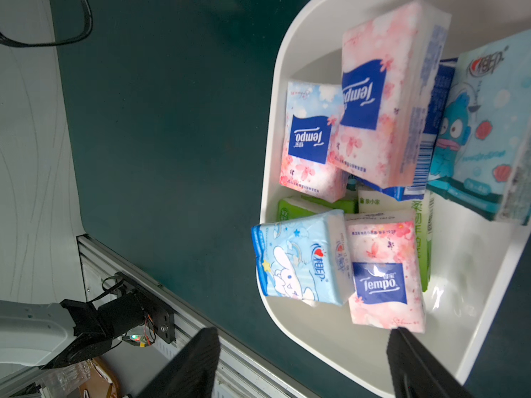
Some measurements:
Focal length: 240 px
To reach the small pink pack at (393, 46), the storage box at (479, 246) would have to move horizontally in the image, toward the left.
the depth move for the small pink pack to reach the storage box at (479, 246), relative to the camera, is farther
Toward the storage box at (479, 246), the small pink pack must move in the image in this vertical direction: down.
